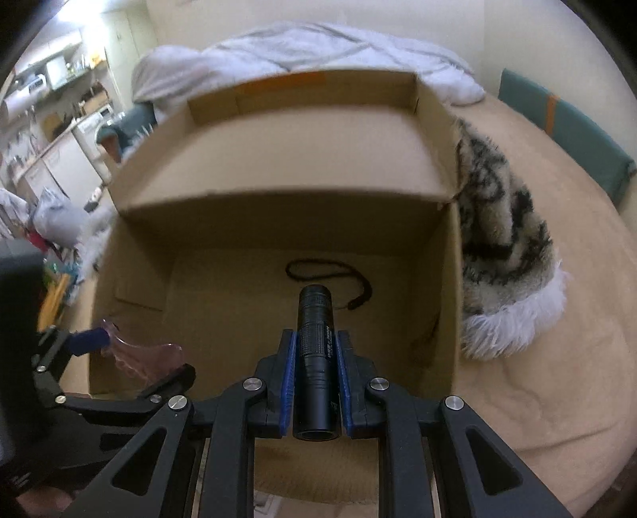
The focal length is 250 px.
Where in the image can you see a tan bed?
[557,379]

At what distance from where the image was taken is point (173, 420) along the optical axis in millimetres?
53

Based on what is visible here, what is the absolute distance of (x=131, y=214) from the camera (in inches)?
6.70

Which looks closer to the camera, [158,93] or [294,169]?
[294,169]

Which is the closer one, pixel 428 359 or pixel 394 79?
pixel 428 359

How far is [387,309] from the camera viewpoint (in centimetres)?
21.4

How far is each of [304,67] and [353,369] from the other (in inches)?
41.33

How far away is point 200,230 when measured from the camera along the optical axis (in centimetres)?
20.3

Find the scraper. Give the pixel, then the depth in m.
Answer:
(147, 359), 0.135 m

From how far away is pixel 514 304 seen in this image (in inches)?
7.13

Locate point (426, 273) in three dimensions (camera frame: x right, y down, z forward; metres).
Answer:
(0.085, -0.002, 0.177)

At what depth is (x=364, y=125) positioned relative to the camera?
7.42 inches

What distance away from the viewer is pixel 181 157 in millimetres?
201

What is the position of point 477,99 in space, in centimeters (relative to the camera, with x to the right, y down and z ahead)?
(72.0, -79.2, 70.0)

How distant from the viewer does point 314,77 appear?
0.678 ft

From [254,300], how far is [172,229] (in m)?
0.11

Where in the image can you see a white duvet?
(319, 48)

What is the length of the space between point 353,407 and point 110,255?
0.24 metres

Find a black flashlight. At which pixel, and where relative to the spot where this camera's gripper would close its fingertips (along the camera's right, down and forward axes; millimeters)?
(315, 351), offset (-2, -4, -28)

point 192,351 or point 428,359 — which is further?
point 192,351

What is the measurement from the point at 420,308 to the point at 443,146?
0.13 meters
